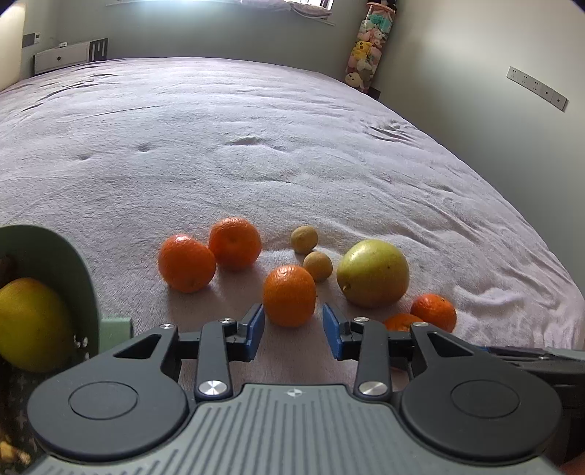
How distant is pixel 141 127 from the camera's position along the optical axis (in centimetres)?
40.1

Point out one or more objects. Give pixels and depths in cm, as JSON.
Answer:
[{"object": "mauve bed cover", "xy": [255, 146], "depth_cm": 41.6}, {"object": "green bowl", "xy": [69, 263], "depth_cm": 12.4}, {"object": "large yellow-green fruit", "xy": [373, 272], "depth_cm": 20.9}]

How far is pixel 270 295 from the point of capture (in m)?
0.195

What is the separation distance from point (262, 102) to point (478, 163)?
144.9 centimetres

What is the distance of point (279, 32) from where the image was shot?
1.669 meters

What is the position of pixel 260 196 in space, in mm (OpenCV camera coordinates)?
(-39, -56, 315)

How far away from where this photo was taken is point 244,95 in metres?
0.641

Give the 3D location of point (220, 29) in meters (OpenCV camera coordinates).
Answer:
(-0.546, -1.602, 1.507)

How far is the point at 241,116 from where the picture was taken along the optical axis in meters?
0.510

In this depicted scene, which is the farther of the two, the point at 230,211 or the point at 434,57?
the point at 434,57

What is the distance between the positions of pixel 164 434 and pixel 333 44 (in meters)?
2.568

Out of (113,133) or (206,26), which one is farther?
(206,26)

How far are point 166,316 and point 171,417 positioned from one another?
6.06 inches

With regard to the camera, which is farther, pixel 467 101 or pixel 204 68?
pixel 467 101

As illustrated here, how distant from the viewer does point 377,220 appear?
1.087 feet

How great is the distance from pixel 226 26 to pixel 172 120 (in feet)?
5.829

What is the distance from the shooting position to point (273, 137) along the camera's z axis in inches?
18.11

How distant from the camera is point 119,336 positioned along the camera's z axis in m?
0.093
